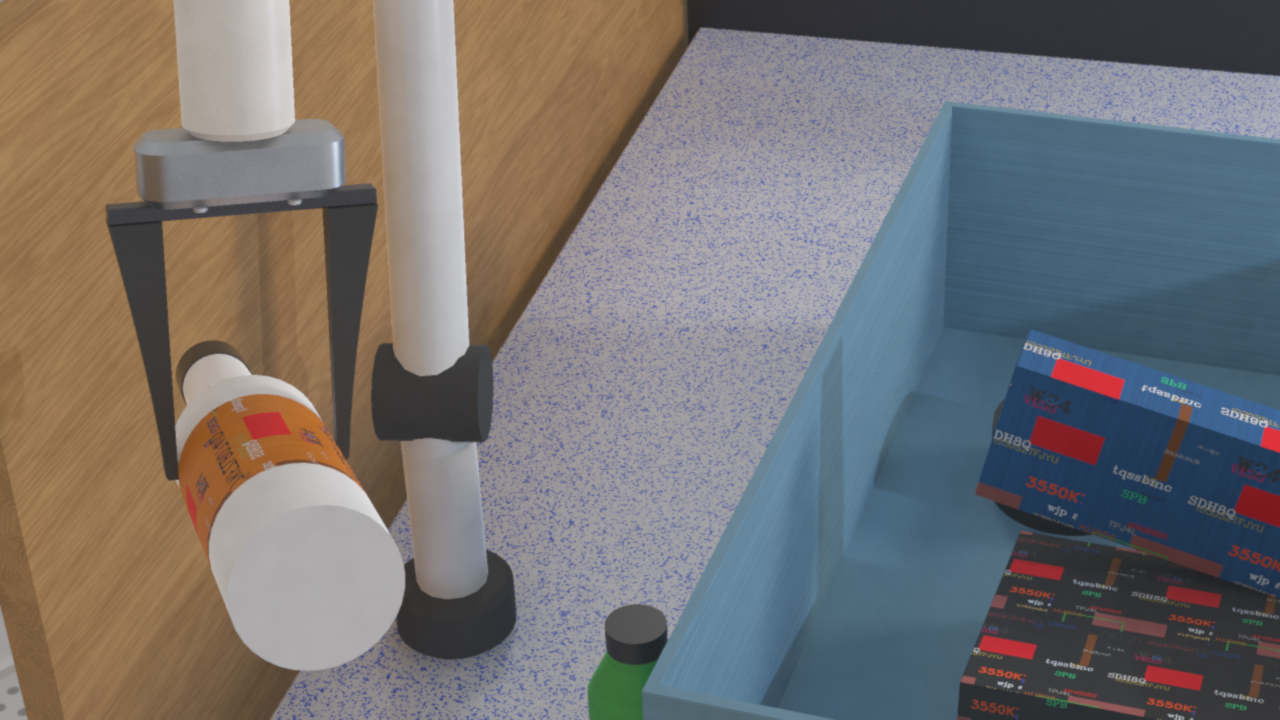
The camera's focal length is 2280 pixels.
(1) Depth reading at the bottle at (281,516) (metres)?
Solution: The bottle at (281,516) sits about 0.75 metres away.
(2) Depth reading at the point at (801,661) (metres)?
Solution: The point at (801,661) sits about 1.26 metres away.
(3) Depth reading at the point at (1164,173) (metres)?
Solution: The point at (1164,173) sits about 1.44 metres away.
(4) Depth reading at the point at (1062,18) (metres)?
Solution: The point at (1062,18) sits about 1.89 metres away.
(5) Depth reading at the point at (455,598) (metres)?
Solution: The point at (455,598) sits about 1.27 metres away.
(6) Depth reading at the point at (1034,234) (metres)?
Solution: The point at (1034,234) sits about 1.49 metres away.
